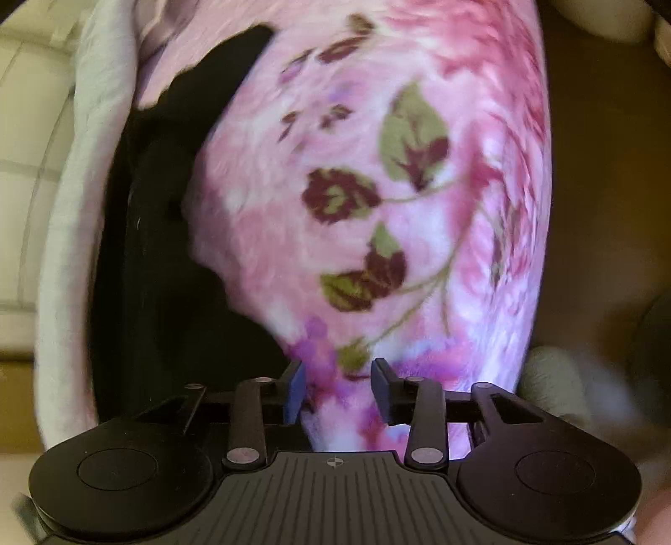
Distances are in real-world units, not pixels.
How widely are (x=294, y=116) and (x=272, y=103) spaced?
0.040 meters

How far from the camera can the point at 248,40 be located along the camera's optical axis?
10.70 inches

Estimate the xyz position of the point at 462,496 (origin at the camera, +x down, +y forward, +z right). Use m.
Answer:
(0.038, 0.043, 0.024)

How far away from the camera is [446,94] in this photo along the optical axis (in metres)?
0.165

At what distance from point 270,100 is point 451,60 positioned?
0.162 meters

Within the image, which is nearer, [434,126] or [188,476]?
[188,476]

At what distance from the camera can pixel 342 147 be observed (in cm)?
19.9

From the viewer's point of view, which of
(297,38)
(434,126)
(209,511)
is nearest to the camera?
(209,511)

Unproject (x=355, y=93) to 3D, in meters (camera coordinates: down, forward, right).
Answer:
(-0.144, 0.195, 0.018)

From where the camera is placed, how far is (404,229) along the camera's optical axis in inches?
6.91

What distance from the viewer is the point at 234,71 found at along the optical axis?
0.913 ft

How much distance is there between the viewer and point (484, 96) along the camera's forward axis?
0.521 feet

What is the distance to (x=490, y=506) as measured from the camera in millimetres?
38

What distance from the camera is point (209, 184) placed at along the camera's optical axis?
27.6 cm

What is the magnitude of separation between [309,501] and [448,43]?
0.868 ft

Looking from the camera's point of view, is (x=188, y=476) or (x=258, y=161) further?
(x=258, y=161)

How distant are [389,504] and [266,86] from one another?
32.0 cm

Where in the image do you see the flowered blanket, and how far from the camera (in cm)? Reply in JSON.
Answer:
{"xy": [377, 188], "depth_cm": 18.5}
